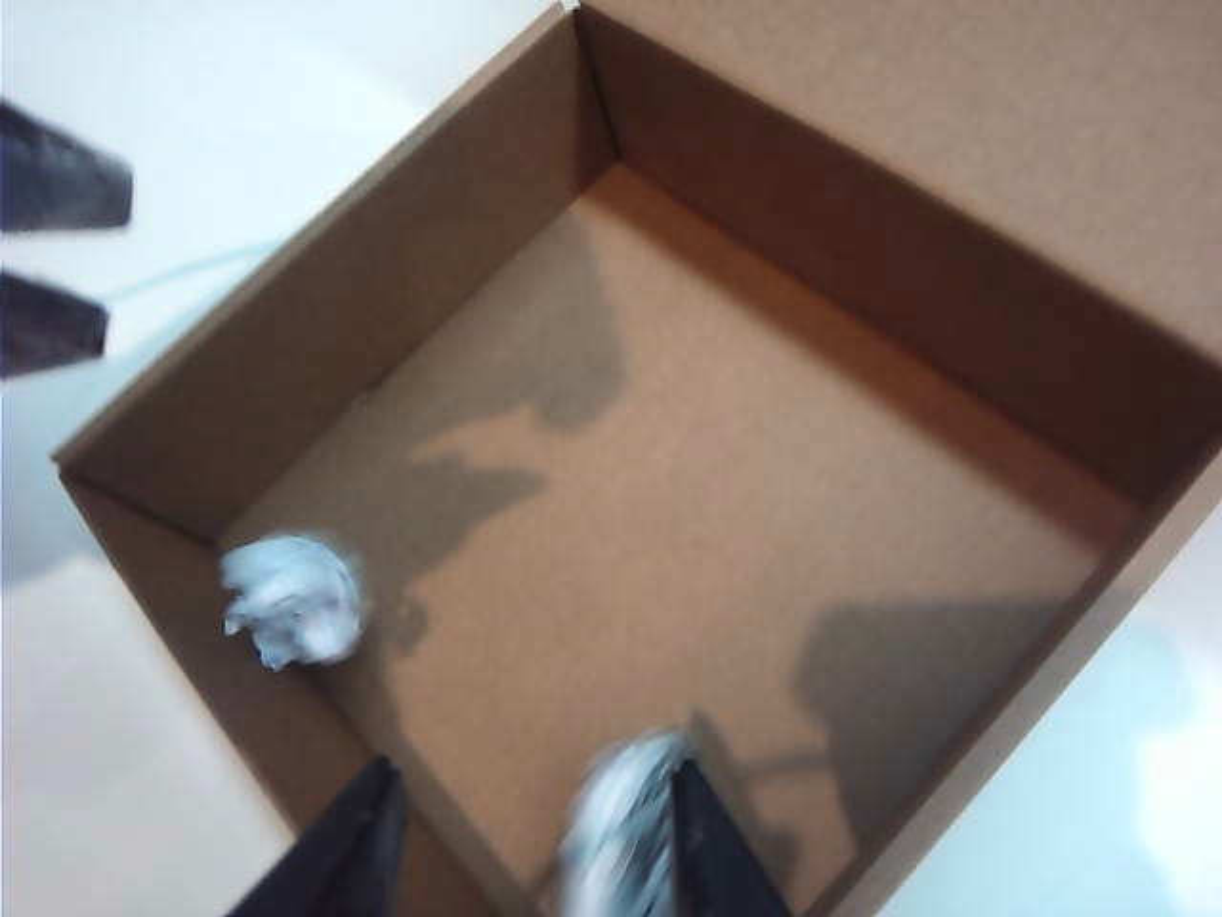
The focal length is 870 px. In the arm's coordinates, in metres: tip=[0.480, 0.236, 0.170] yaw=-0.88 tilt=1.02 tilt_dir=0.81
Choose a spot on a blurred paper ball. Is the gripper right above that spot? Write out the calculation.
Blurred paper ball: pixel (621, 826)
Where the gripper would land: (671, 842)
Offset right in the image ≈ -0.010 m
Offset up in the image ≈ 0.002 m
Image right, in the arm's axes = (cos(yaw), sin(yaw)) = (cos(-0.88), sin(-0.88)) = (0.637, -0.771)
Image up, in the arm's axes = (-sin(yaw), cos(yaw)) = (0.771, 0.637)
Move = offset right × image right + offset up × image up = -0.010 × (0.637, -0.771) + 0.002 × (0.771, 0.637) = (-0.005, 0.009) m
Target = tip + move = (0.480, 0.236) + (-0.005, 0.009) = (0.475, 0.245) m
Distance to move = √((-0.005)² + 0.009²) = 0.010 m
Lined up (within 0.02 m)? 0.010 < 0.02, so yes
